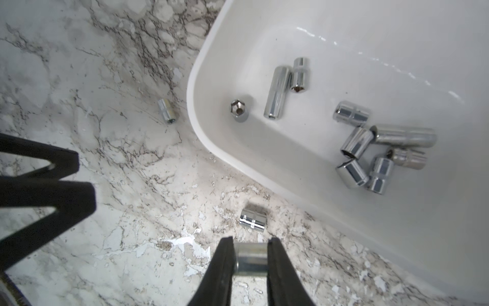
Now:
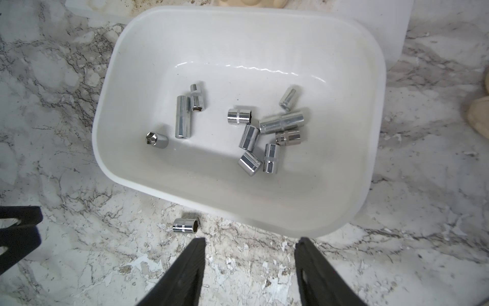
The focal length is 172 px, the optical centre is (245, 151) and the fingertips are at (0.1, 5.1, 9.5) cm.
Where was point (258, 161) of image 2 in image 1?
[366, 175]
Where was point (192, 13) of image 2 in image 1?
out of view
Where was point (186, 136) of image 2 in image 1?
[276, 116]
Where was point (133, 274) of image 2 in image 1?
[173, 253]
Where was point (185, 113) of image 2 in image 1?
[282, 90]
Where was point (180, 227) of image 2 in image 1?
[250, 221]
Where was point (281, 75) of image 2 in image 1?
[411, 79]
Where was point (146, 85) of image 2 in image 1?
[245, 41]
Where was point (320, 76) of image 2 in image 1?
[464, 97]
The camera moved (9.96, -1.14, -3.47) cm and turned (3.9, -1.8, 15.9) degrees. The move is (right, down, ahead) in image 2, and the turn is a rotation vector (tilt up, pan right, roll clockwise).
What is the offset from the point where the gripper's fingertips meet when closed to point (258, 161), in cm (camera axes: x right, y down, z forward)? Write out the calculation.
Same point in image 1: (366, 175)
Lens distortion: small
Corrected for the turn = (366, 175) rotated by (-3.9, 1.8, -15.9) degrees = (379, 152)
Parallax in x = 379 - 258 = 121 px
Pixels from centre = 379 - 245 = 134 px
Depth = (focal length * move right - pixels from centre * move ahead) / parallax = (172 * 9.96 - 134 * (-3.47)) / 121 = (1713.12 - (-464.98)) / 121 = 2178.1 / 121 = 18.0 cm
Right of the camera: about 1.4 cm
Down from the camera: about 0.9 cm
Offset = (right, down, depth) - fingertips = (1.4, 0.9, 18.0) - (0.1, 5.1, 9.5) = (1.3, -4.2, 8.5) cm
Between the fingers? no
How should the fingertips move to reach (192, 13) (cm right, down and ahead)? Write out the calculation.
Same point in image 1: out of view, so can't triangulate
Depth by eye: about 15.9 cm
Right of the camera: about -4.9 cm
Down from the camera: about -12.0 cm
Offset = (right, down, depth) - fingertips = (-4.9, -12.0, 15.9) - (0.1, 5.1, 9.5) = (-5.0, -17.1, 6.4) cm
Between the fingers? no
